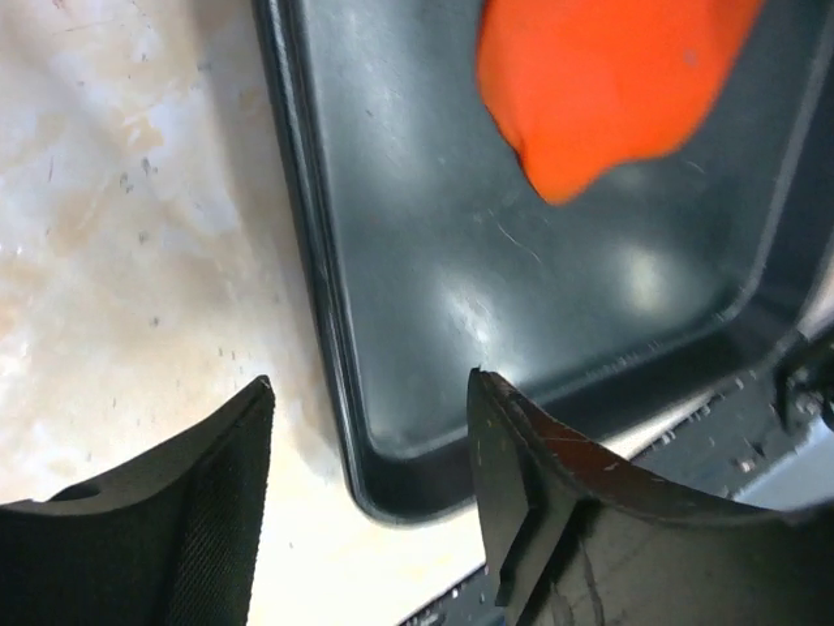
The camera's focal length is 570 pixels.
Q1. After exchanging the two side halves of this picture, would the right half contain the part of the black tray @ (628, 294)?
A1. no

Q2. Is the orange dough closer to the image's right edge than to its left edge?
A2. yes

